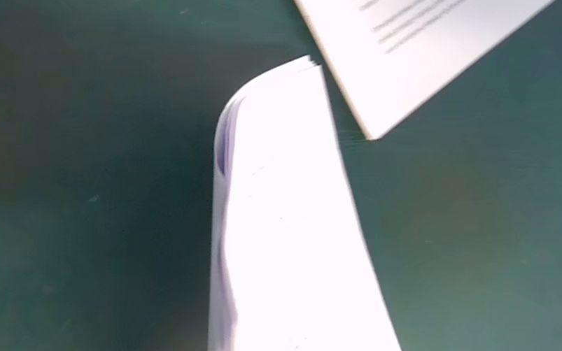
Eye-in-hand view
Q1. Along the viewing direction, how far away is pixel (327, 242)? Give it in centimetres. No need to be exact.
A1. 24cm

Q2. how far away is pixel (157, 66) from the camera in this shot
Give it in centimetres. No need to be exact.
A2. 21cm

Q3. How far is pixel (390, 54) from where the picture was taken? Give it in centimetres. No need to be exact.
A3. 27cm

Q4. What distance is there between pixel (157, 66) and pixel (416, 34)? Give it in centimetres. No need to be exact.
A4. 15cm

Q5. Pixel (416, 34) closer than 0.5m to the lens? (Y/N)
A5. Y

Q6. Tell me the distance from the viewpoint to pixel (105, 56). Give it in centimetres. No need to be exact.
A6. 20cm

